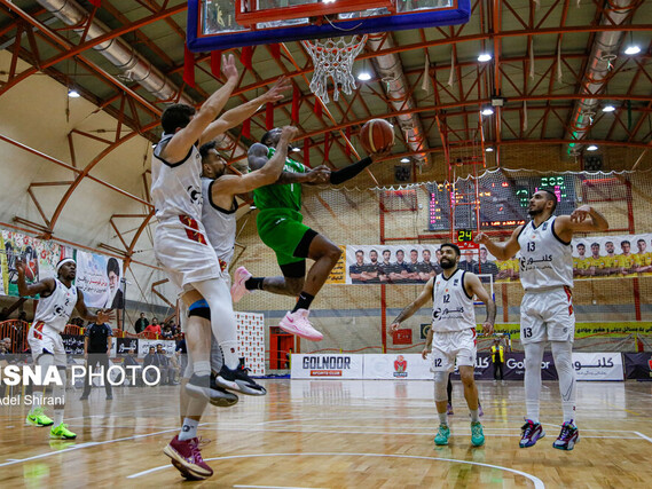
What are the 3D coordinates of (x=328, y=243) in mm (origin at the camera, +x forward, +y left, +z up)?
(4848, -17, 9)

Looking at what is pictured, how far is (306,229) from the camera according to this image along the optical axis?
5.01 metres

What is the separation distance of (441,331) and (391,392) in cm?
866

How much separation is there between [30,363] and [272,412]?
689 cm

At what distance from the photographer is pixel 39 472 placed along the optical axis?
4468 millimetres

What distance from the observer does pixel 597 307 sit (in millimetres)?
23851

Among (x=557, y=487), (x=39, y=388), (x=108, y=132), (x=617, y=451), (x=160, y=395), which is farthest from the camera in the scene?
(x=108, y=132)

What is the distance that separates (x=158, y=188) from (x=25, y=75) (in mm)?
11923

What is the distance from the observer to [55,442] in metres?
6.08

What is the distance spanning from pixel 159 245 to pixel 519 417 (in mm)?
6309

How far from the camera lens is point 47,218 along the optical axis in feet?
60.2

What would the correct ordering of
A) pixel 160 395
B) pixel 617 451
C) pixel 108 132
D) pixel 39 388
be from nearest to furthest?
pixel 617 451
pixel 39 388
pixel 160 395
pixel 108 132

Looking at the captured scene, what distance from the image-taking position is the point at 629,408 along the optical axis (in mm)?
9969

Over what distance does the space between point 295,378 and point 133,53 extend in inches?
481

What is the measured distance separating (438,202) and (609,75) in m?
7.19

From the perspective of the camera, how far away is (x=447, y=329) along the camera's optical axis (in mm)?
6334

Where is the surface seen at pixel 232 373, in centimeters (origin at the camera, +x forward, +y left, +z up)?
(387, 58, -80)

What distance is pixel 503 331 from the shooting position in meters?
23.7

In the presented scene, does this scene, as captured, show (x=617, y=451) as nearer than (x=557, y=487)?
No

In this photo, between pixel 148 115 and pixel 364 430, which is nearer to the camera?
pixel 364 430

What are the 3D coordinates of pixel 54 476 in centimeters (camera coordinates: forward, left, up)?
(428, 185, -158)

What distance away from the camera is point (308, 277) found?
4964mm

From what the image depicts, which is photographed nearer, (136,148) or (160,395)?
(160,395)
